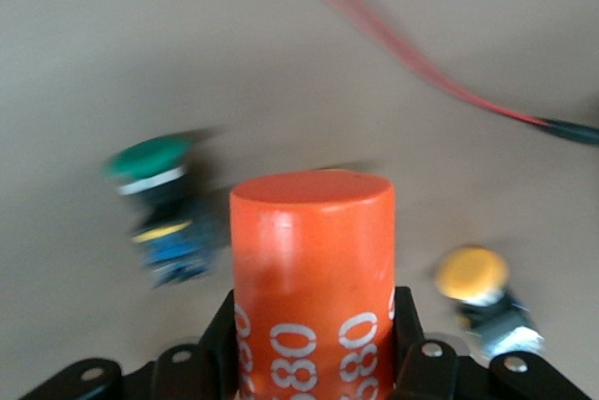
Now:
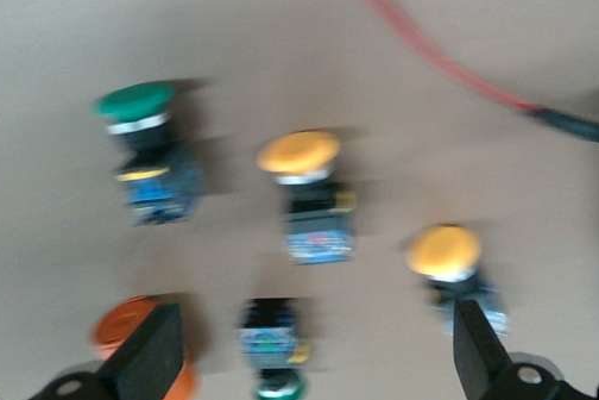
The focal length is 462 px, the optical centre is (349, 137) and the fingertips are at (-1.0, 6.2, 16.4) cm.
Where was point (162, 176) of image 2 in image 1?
[180, 231]
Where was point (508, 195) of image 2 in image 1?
[527, 210]
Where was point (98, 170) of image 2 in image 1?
[112, 234]
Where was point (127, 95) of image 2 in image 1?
[139, 152]
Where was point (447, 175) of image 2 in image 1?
[465, 197]
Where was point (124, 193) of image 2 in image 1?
[142, 254]
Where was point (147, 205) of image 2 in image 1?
[167, 263]
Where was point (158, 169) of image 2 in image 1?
[176, 225]
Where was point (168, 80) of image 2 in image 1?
[179, 132]
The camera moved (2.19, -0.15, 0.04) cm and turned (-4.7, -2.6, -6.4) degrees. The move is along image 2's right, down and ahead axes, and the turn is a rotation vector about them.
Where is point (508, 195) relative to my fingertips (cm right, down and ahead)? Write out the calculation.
In image 1: (527, 210)
Lens distortion: small
Corrected for the turn = (527, 210) rotated by (4.7, 2.6, 6.4) degrees = (542, 193)
Disparity in x = 542 − 508 = 34 px
Pixels from centre = 542 − 349 = 193 px
Depth = (focal length × move right − pixels from centre × move ahead) / disparity = (462 × 2.19 − 193 × 0.04) / 34 = (1011.78 − 7.72) / 34 = 1004.06 / 34 = 29.5 cm
Right of the camera = (x − centre x) × depth / focal length = (508 − 349) × 29.5 / 462 = 10.2 cm
Down from the camera = (y − centre y) × depth / focal length = (195 − 137) × 29.5 / 462 = 3.7 cm
From the fingertips = (right, down, depth) − fingertips = (10.2, 3.7, 29.5) − (-1.0, 6.2, 16.4) = (11.2, -2.5, 13.1) cm
If I closed now, would that point be between the fingertips? no
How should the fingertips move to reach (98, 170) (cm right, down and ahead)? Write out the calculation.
In image 1: (112, 234)
Lens distortion: small
Corrected for the turn = (112, 234) rotated by (4.7, 2.6, 6.4) degrees = (133, 169)
Disparity in x = 133 − 98 = 35 px
Pixels from centre = 133 − 349 = -216 px
Depth = (focal length × move right − pixels from centre × move ahead) / disparity = (462 × 2.19 − (-216) × 0.04) / 35 = (1011.78 − (-8.64)) / 35 = 1020.42 / 35 = 29.2 cm
Right of the camera ≈ -16.1 cm
Down from the camera ≈ 2.1 cm
From the fingertips = (right, down, depth) − fingertips = (-16.1, 2.1, 29.2) − (-1.0, 6.2, 16.4) = (-15.1, -4.1, 12.8) cm
If I closed now, would that point be between the fingertips? no
